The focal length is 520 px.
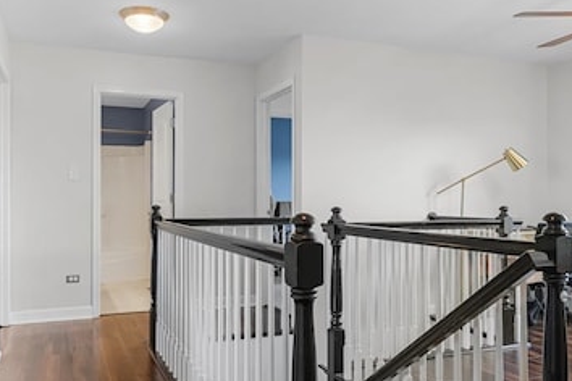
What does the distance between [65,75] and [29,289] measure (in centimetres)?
192

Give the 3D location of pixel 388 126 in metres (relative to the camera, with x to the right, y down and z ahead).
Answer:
(0.92, -0.58, 4.80)

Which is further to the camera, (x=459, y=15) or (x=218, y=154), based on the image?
(x=218, y=154)

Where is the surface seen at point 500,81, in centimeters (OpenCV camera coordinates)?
(213, -109, 535)

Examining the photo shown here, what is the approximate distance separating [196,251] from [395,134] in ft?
9.25

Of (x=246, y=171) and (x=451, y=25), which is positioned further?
(x=246, y=171)

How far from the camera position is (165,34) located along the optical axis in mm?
4301

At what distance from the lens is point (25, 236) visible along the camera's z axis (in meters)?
4.37

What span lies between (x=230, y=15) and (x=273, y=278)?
8.95ft

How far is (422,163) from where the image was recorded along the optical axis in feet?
16.3

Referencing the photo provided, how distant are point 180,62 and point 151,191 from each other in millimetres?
1810

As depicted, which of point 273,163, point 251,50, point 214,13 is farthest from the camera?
point 273,163

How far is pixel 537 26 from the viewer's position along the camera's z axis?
4320mm

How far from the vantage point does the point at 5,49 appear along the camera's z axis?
3969 millimetres

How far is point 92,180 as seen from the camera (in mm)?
4616

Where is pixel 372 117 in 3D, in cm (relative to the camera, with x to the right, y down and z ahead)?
(77, -66, 474)

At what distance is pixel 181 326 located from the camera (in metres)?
2.79

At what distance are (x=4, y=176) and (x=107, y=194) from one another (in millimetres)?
2539

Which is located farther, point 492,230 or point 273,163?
point 273,163

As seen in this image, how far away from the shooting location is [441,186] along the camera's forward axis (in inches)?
200

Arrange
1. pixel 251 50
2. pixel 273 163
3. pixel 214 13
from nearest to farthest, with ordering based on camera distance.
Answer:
pixel 214 13, pixel 251 50, pixel 273 163

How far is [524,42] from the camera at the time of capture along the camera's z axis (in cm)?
476

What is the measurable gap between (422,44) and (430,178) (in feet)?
4.06
